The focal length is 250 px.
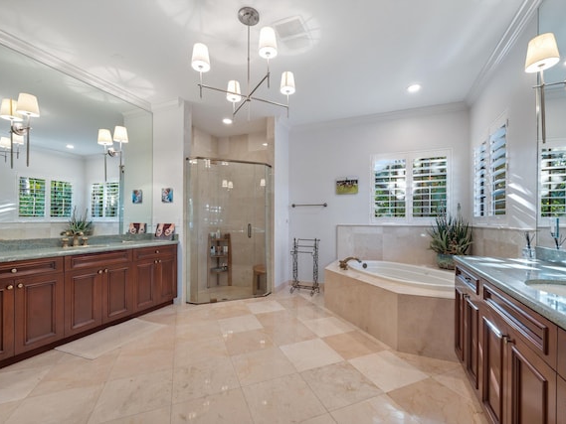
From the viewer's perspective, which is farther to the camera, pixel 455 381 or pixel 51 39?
pixel 51 39

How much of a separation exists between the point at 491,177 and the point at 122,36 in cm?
390

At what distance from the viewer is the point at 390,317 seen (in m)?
2.27

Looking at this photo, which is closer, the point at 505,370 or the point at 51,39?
the point at 505,370

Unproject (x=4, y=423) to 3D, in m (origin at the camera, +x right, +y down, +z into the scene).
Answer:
(-1.57, 1.19, 1.43)

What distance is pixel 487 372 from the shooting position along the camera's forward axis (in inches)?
50.2

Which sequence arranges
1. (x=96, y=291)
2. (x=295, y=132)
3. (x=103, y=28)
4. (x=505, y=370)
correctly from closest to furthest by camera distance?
1. (x=505, y=370)
2. (x=103, y=28)
3. (x=96, y=291)
4. (x=295, y=132)

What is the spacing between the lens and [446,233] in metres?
3.23

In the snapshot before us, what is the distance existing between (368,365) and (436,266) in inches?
82.3

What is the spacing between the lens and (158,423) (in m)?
1.42

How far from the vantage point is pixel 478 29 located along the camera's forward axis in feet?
6.75

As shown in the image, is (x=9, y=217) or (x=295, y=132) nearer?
(x=9, y=217)

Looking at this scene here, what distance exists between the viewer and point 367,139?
13.0 ft

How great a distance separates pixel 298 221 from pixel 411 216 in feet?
5.90

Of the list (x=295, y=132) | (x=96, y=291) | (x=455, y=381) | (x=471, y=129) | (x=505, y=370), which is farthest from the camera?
(x=295, y=132)

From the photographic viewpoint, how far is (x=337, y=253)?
409 centimetres

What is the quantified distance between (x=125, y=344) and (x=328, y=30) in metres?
3.35

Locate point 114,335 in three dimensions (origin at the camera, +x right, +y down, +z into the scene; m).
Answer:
(-1.67, 1.23, 2.50)

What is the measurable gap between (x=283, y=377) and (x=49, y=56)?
3.63 metres

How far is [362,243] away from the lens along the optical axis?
3.92m

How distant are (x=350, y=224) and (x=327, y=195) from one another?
63 cm

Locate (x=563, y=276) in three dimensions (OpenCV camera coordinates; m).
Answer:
(1.47, 0.34, 1.26)

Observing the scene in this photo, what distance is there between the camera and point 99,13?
77.7 inches
